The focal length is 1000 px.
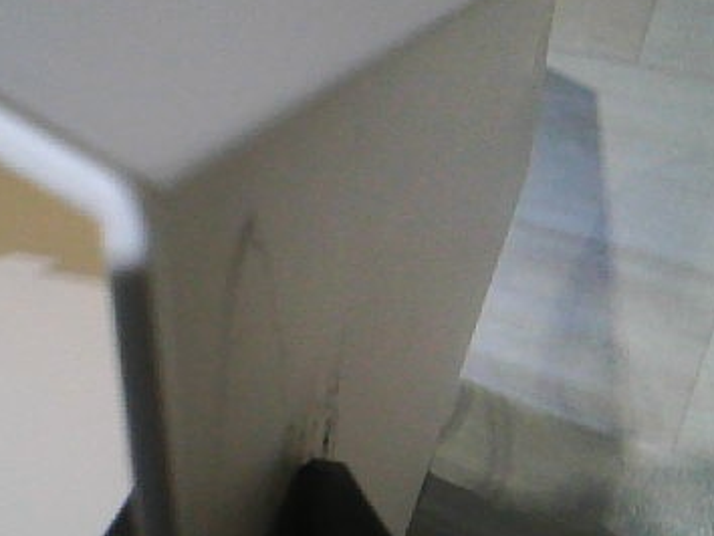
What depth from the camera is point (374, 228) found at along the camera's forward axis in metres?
0.143

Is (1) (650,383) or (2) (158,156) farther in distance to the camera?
(1) (650,383)

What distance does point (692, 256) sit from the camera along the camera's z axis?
29.15 inches

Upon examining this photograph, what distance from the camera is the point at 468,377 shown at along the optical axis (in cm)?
80.7

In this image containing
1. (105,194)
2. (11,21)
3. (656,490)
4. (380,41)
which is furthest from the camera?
(656,490)

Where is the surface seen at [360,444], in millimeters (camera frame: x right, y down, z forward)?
(1, 30, 170)

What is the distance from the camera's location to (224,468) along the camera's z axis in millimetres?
93

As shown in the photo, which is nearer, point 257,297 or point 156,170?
point 156,170

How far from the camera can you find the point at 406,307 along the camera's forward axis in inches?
7.42

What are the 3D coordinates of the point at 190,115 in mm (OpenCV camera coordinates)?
(-14, -13, 85)

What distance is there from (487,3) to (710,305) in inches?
23.59

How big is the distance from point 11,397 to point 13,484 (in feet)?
0.133

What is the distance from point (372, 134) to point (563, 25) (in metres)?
0.666

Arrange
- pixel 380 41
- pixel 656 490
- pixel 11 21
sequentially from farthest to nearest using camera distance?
1. pixel 656 490
2. pixel 380 41
3. pixel 11 21

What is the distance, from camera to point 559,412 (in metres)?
0.778

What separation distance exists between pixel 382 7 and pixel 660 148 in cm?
64.3

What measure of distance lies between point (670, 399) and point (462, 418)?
15.2 centimetres

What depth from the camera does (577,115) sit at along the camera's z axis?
774 millimetres

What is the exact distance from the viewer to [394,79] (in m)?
0.131

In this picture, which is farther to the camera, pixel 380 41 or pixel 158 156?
pixel 380 41

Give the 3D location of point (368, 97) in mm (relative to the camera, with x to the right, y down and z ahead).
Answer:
(1, -20, 119)

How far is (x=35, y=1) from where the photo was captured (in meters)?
0.102

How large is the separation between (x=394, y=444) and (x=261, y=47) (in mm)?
127
